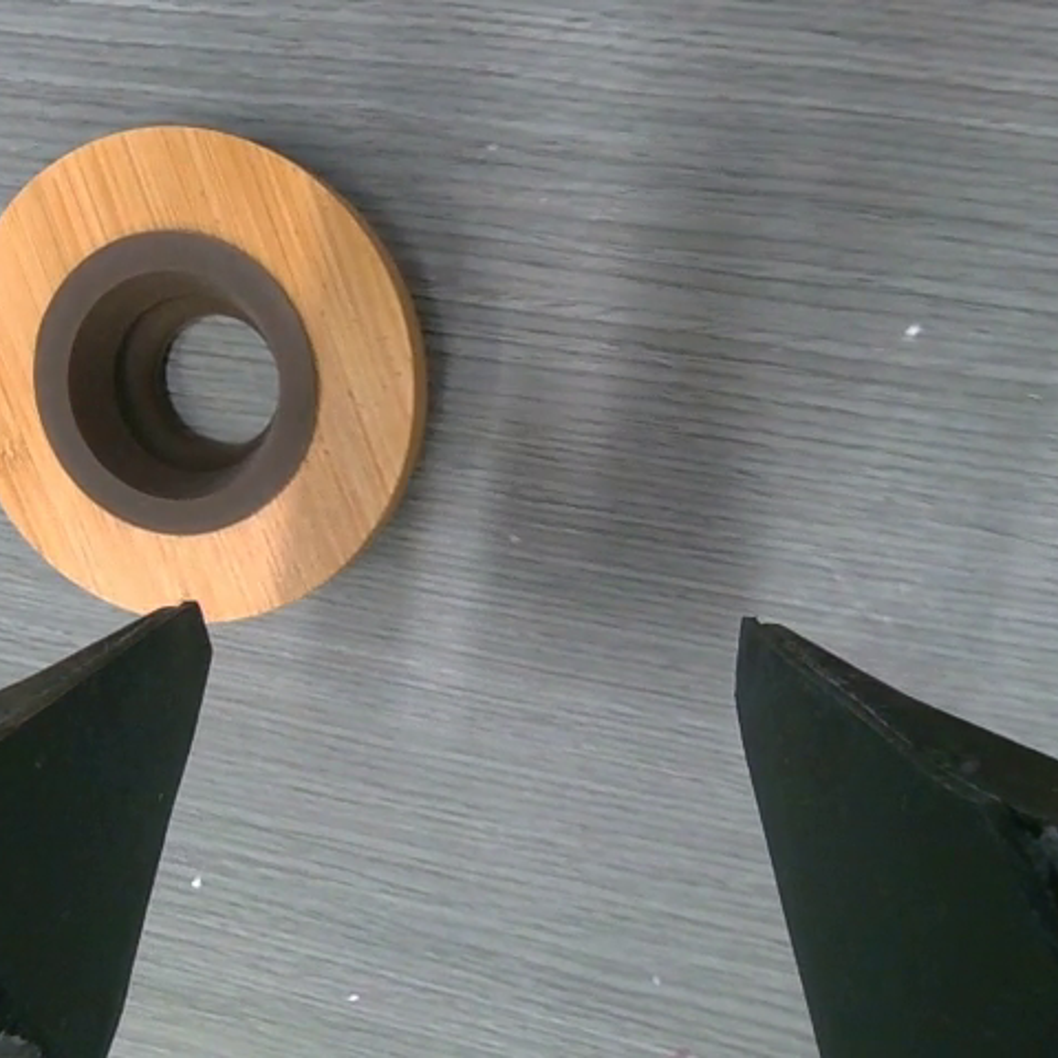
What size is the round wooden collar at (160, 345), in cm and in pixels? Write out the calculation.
Real span ≈ 9.9 cm
Endpoints: (14, 199), (360, 545)
Span in the image = √((360 − 14)² + (545 − 199)²) = 489 px
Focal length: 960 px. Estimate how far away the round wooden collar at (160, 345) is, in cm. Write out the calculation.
Depth = focal length × real span / span in the image = 960 × 9.9 / 489 = 19.4 cm
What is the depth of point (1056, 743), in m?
0.20
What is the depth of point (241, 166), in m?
0.18
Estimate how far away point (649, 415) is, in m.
0.20
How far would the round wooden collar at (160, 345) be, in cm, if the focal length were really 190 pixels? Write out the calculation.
Depth = focal length × real span / span in the image = 190 × 9.9 / 489 = 3.8 cm
